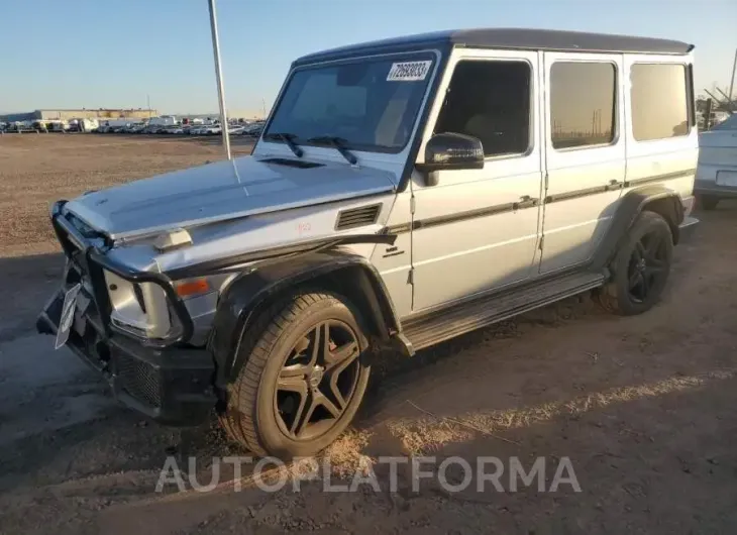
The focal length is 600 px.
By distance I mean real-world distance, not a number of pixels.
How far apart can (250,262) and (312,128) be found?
63.1 inches

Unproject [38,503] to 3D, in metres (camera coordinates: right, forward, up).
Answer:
(-1.57, 2.85, -1.12)

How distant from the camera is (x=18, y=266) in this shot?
6.62 meters

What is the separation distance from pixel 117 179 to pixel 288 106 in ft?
42.5

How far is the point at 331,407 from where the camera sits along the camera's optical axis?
331cm

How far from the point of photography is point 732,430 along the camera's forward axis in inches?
136

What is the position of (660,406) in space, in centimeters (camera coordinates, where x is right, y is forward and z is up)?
(182, 373, -87)

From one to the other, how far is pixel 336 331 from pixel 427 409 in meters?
0.87

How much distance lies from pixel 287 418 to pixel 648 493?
73.2 inches

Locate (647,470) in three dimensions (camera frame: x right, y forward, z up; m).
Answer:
(1.45, 3.11, -1.06)

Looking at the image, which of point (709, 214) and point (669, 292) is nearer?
point (669, 292)

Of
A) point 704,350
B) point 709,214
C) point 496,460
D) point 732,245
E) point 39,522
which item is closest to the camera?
point 39,522

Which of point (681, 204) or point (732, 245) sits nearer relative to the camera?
point (681, 204)

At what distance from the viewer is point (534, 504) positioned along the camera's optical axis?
2885mm

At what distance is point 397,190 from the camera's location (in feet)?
11.2

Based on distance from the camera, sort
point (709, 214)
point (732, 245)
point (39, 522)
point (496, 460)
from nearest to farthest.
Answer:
point (39, 522) → point (496, 460) → point (732, 245) → point (709, 214)

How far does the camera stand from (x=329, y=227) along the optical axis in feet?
10.4

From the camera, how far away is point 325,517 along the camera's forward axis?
110 inches

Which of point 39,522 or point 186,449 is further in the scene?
point 186,449

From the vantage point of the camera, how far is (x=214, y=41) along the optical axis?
278 inches

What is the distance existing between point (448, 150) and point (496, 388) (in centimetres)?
166

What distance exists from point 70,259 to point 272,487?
1.79 meters

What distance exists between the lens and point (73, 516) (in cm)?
276
